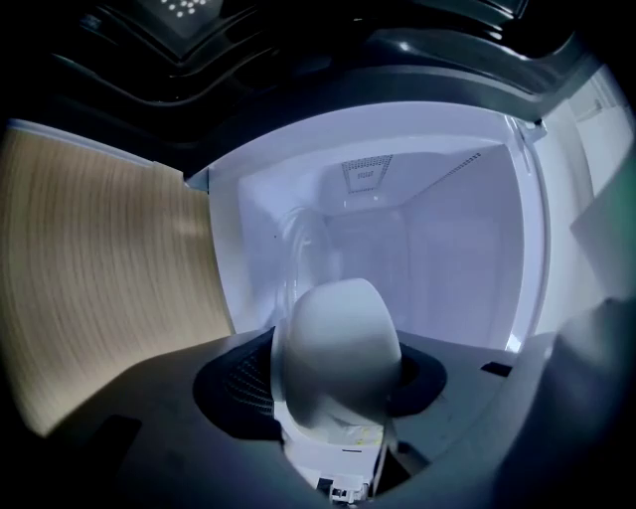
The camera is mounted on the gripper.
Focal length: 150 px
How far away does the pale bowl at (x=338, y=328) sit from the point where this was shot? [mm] 75 mm
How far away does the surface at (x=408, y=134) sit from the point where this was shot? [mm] 58 mm
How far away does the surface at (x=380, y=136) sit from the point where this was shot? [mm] 63 mm
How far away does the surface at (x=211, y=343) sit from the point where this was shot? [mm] 66 mm
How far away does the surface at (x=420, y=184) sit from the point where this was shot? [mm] 172 mm
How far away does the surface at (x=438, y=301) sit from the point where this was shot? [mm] 195 mm
